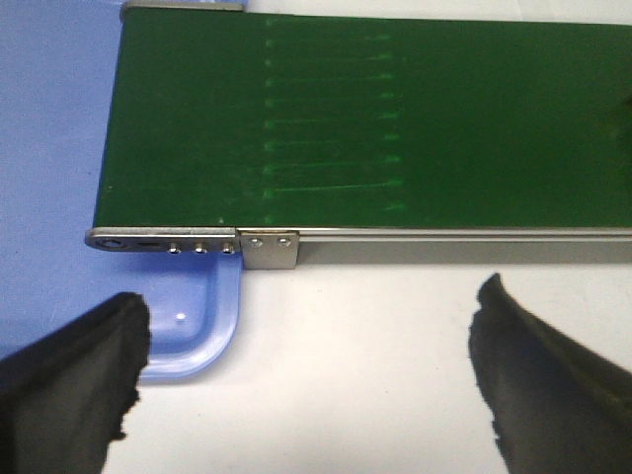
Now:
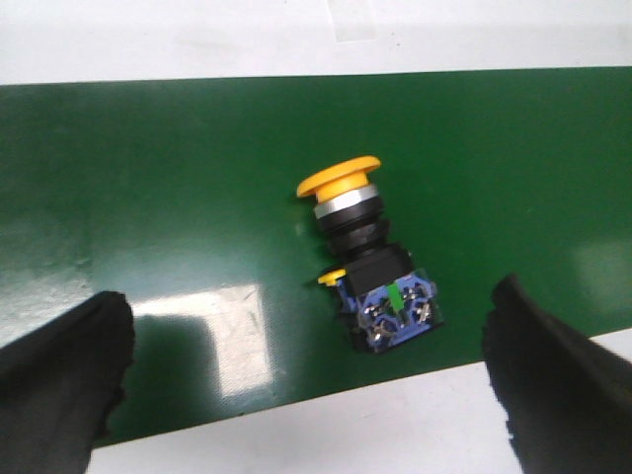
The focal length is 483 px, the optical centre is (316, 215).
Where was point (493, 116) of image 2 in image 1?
out of view
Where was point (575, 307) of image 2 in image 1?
out of view
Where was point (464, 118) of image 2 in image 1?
out of view
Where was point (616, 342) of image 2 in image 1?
out of view
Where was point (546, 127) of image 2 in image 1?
out of view
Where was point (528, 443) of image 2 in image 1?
on the gripper
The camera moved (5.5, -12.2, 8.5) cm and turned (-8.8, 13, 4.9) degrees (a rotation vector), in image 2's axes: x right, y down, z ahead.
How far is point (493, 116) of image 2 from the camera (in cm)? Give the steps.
In image 1: out of view, so can't triangulate
Estimated depth ~ 27.0 cm
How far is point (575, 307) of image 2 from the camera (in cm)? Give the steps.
In image 1: out of view, so can't triangulate
Estimated depth ~ 25.4 cm
